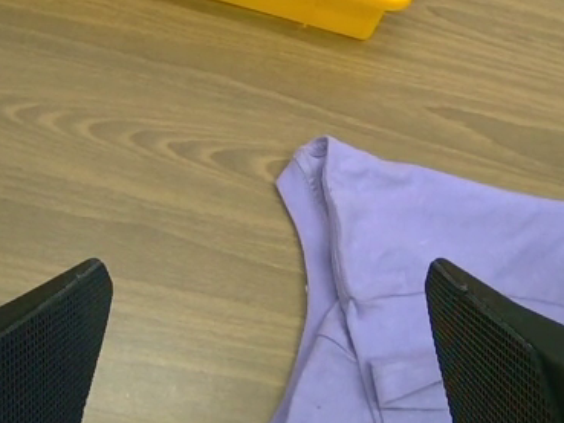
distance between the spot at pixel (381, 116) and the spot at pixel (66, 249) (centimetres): 22.2
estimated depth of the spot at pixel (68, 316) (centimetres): 12.4
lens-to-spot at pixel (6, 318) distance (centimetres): 10.6
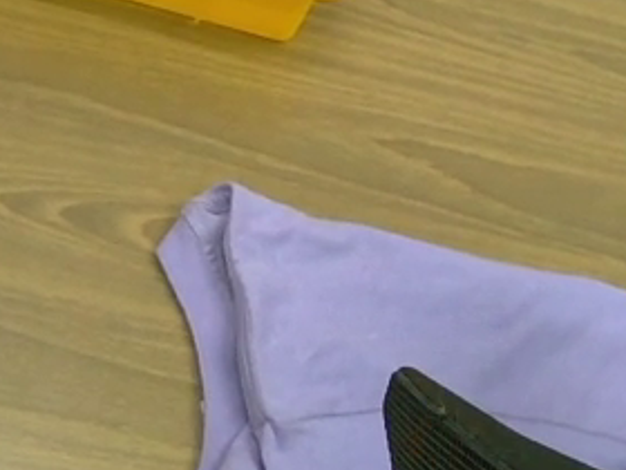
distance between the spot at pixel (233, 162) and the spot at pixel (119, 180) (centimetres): 5.5
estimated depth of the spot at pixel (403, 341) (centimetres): 38.4
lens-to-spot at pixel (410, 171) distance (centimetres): 43.7
